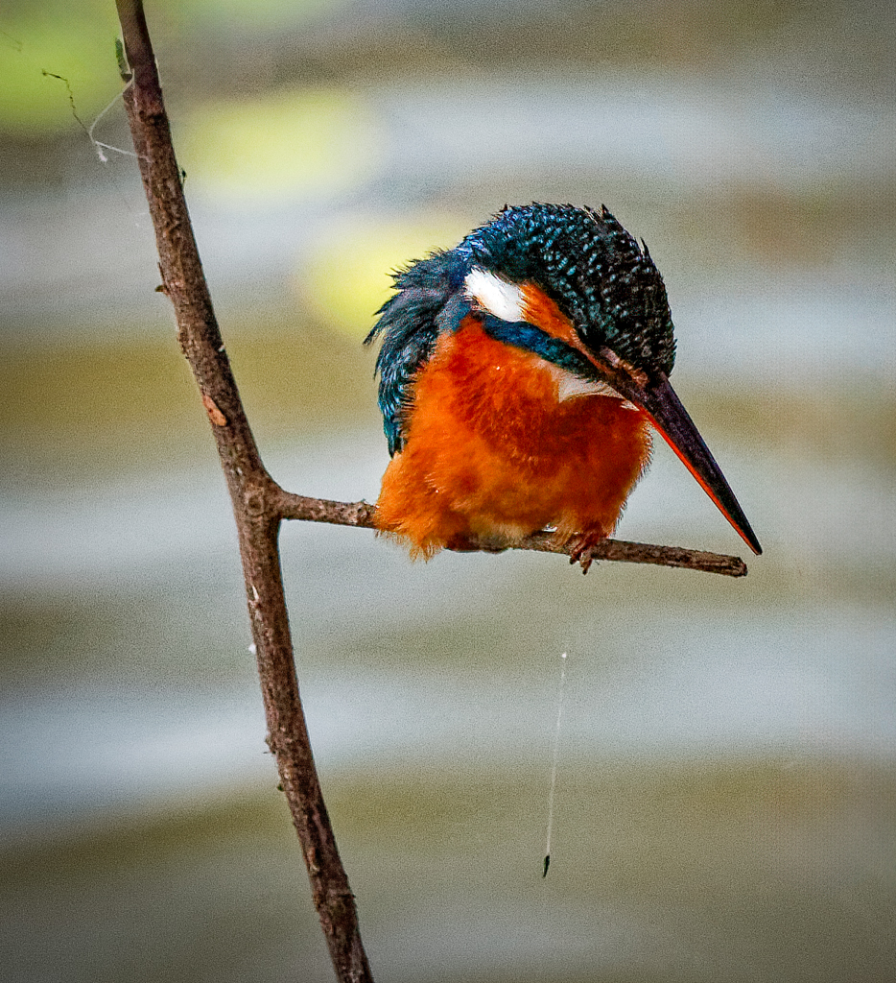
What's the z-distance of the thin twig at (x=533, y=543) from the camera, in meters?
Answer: 0.312 meters
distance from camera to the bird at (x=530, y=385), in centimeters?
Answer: 30.4 centimeters
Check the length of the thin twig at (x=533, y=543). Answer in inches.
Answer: 3.4 inches
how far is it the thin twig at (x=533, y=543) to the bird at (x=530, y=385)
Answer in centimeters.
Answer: 3.2 centimeters
